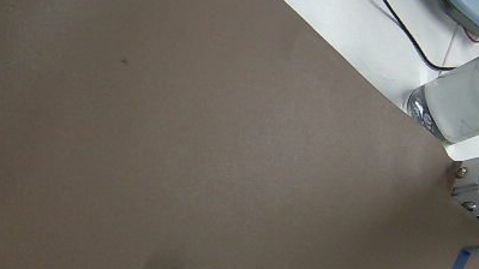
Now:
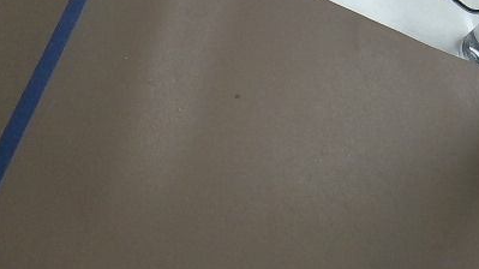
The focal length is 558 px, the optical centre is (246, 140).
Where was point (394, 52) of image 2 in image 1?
[328, 75]
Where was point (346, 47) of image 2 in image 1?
[276, 51]
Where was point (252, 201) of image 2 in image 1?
[94, 190]
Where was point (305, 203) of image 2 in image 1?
[160, 212]
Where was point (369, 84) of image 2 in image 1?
[286, 101]
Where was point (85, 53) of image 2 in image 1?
out of view
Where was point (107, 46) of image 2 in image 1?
out of view
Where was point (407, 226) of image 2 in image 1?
out of view
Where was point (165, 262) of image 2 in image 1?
out of view
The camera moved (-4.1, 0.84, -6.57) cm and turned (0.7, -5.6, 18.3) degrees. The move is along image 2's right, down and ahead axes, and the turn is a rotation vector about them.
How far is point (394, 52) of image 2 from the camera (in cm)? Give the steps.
Same point in image 1: (328, 75)
Lens distortion: small
Corrected for the turn = (328, 75) rotated by (-0.7, 5.6, -18.3) degrees = (359, 49)
Shift in x = 359 - 394 = -35 px
Pixels from centre = 359 - 246 = 113 px
Depth = (focal length * move right - pixels from centre * move ahead) / shift = (558 * (-4.1) - 113 * (-6.57)) / (-35) = (-2287.8 - (-742.41)) / (-35) = -1545.39 / (-35) = 44.2 cm
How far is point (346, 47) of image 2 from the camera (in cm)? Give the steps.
Same point in image 1: (276, 51)
Lens distortion: small
Corrected for the turn = (276, 51) rotated by (-0.7, 5.6, -18.3) degrees = (301, 44)
Shift in x = 301 - 346 = -45 px
Pixels from centre = 301 - 246 = 55 px
Depth = (focal length * move right - pixels from centre * move ahead) / shift = (558 * (-4.1) - 55 * (-6.57)) / (-45) = (-2287.8 - (-361.35)) / (-45) = -1926.45 / (-45) = 42.8 cm
